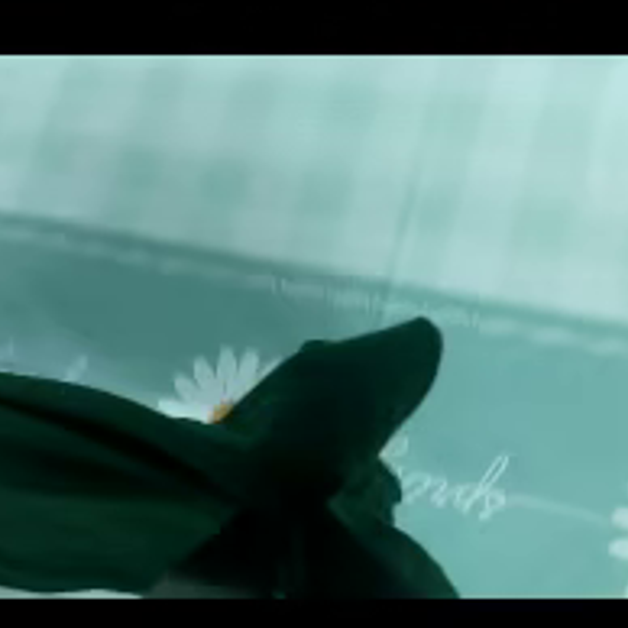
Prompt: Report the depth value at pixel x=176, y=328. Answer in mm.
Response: 557 mm

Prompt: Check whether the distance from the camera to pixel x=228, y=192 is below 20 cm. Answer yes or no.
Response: no

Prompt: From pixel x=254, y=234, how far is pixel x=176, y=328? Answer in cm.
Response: 9.3 cm

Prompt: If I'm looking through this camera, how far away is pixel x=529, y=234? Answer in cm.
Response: 54.0 cm

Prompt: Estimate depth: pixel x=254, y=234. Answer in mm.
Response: 572 mm

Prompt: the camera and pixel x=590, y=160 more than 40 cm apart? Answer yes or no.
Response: yes

